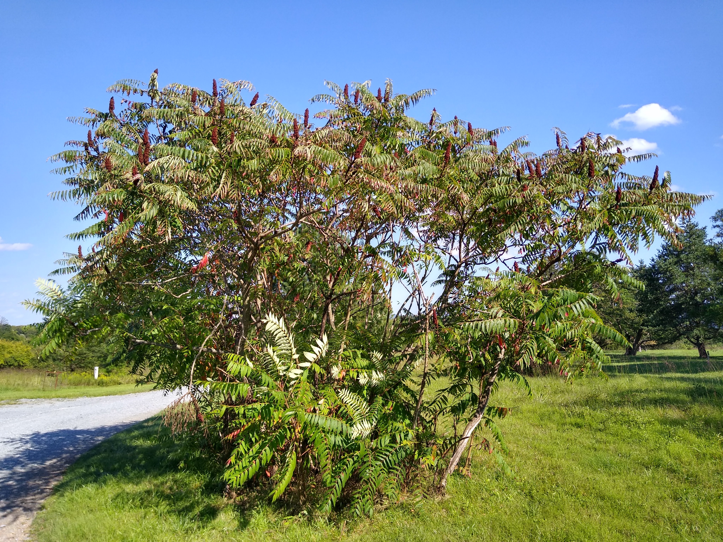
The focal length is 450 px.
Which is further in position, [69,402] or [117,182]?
[69,402]

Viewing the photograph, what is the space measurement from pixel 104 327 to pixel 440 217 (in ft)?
14.7

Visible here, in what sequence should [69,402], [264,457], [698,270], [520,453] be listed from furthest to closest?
1. [698,270]
2. [69,402]
3. [520,453]
4. [264,457]

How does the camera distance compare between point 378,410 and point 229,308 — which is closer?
point 378,410

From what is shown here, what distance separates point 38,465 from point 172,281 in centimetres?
584

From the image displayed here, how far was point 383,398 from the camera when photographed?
239 inches

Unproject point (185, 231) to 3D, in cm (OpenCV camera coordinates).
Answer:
(-248, -56, 641)

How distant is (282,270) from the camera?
6.24 m

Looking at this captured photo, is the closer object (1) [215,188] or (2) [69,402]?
(1) [215,188]

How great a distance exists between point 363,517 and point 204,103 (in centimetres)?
620

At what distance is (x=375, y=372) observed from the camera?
18.2ft

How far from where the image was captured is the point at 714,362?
20.8 metres

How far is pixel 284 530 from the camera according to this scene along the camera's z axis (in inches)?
215

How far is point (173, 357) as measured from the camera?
5926mm

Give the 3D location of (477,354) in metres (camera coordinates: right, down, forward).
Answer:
(1.43, 1.02, 5.59)

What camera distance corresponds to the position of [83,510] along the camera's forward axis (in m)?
6.45

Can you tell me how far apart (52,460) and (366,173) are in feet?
29.9

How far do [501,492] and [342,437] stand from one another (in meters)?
2.77

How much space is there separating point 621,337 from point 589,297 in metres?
0.56

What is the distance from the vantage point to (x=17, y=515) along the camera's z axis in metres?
6.62

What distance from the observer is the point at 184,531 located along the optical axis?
18.7 feet

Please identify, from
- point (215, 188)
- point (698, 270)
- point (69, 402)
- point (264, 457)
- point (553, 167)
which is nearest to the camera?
point (264, 457)

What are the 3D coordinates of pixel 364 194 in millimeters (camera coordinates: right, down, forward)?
(36, -939, 5566)
